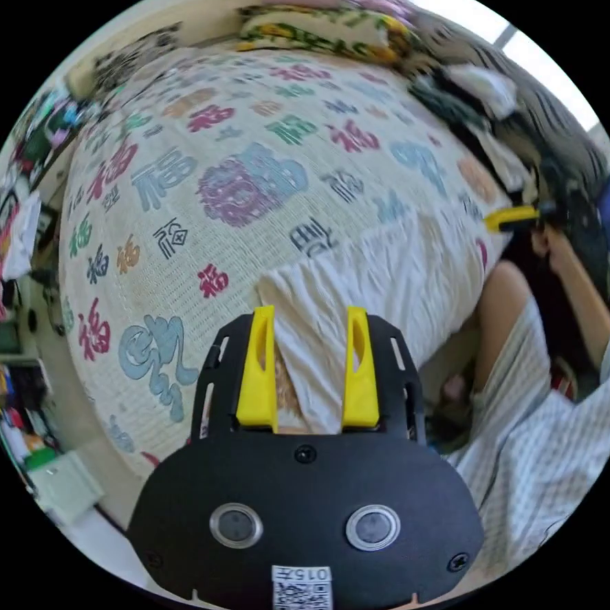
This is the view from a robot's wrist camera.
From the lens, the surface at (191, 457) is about 42 millimeters away.
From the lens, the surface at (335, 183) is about 271 millimeters away.
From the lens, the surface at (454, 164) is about 317 millimeters away.
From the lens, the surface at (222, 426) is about 57 millimeters away.
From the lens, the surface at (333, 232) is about 260 millimeters away.
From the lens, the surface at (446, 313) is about 269 millimeters away.
